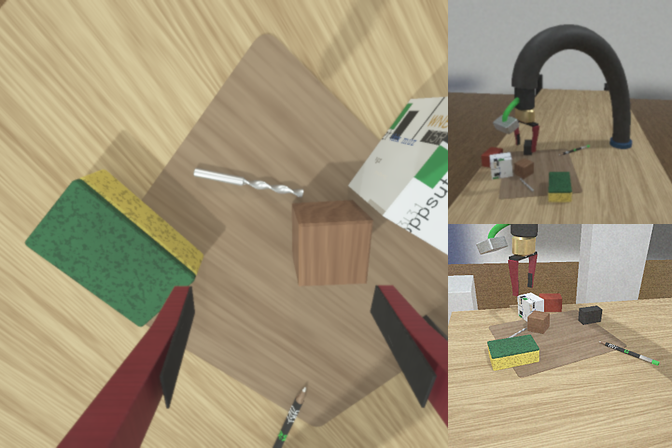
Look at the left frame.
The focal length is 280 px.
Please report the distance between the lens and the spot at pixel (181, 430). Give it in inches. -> The depth is 12.4 inches.
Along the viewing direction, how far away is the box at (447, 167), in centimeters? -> It's 12.1 centimeters away.
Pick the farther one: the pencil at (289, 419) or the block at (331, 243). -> It's the pencil.
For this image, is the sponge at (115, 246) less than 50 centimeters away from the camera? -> Yes.
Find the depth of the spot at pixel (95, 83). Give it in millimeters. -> It's roughly 189 millimeters from the lens.
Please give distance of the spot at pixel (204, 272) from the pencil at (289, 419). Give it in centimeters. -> I'd say 18.2 centimeters.
